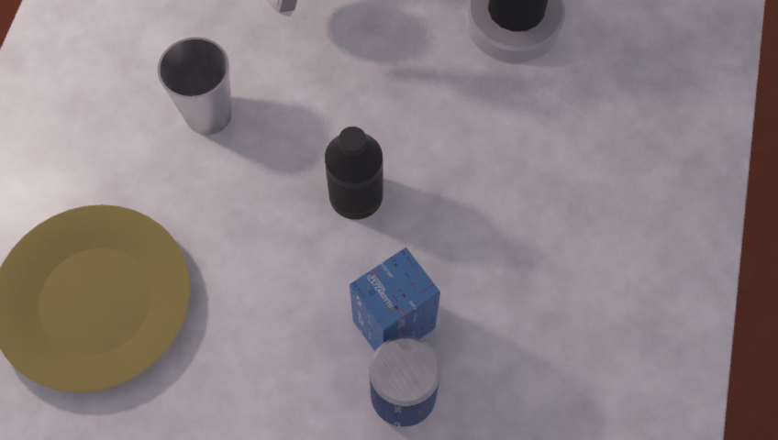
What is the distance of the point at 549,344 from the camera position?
1.164 metres

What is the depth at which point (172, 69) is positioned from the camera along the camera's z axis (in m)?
1.213

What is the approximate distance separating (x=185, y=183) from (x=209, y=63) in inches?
5.91

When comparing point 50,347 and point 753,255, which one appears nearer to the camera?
point 50,347

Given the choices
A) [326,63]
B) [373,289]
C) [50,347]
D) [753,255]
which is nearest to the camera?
[373,289]

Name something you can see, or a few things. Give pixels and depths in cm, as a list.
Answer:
- bottle [354, 173]: 112.5 cm
- box [394, 301]: 104.8 cm

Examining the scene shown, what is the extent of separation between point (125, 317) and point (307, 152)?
0.298 meters

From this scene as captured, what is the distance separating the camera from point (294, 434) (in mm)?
1122

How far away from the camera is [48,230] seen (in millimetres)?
1197

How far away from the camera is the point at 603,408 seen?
113.4 cm

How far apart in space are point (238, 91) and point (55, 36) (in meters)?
0.260

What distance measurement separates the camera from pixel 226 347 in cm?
116.1

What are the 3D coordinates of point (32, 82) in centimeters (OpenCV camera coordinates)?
(-45.9, -17.7, 130.1)

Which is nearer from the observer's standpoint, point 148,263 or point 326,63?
point 148,263

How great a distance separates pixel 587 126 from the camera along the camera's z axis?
127.8 centimetres

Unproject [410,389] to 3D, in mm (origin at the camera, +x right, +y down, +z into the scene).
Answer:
(22, 173, 1030)

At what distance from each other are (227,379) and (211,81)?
0.375 metres

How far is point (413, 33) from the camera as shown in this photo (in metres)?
1.332
